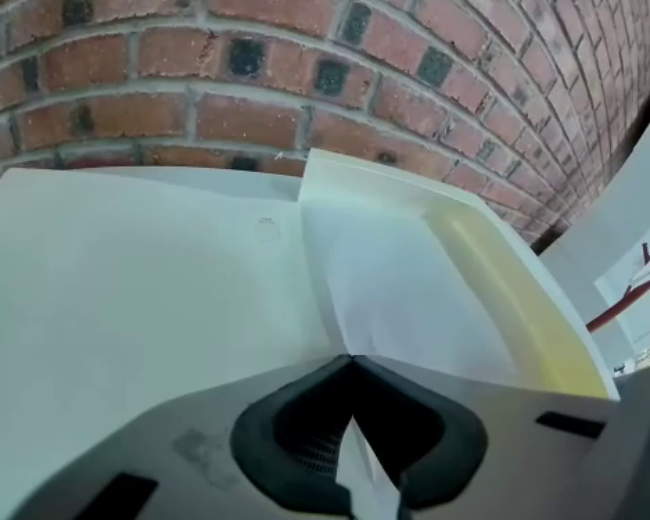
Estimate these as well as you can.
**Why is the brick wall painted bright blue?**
It isn't blue; the bricks are reddish-brown.

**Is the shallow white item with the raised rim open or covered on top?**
It is open on top, with its inside showing.

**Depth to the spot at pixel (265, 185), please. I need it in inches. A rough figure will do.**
8 inches

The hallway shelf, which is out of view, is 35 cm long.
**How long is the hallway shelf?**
35 cm

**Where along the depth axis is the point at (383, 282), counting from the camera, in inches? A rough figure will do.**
6 inches

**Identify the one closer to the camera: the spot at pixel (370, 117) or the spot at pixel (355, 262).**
The spot at pixel (355, 262)

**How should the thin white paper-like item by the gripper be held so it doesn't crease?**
Gently, by its edge

